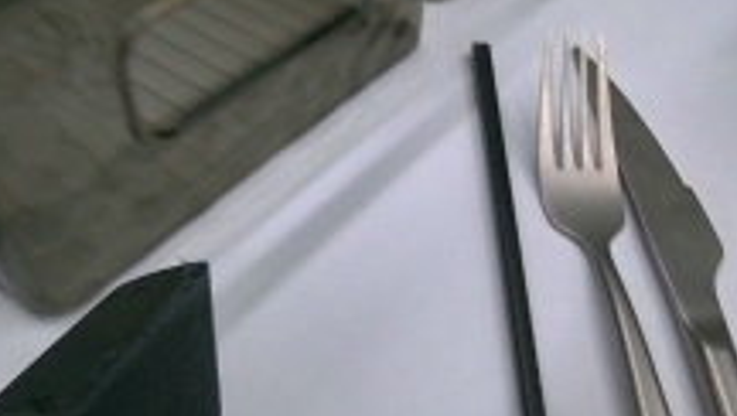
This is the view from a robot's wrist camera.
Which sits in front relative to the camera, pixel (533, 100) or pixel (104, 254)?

Pixel (104, 254)

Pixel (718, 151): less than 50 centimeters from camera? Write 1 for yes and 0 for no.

1

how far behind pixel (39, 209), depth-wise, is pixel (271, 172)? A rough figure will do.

6 centimeters

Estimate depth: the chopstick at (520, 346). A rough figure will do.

17 centimeters

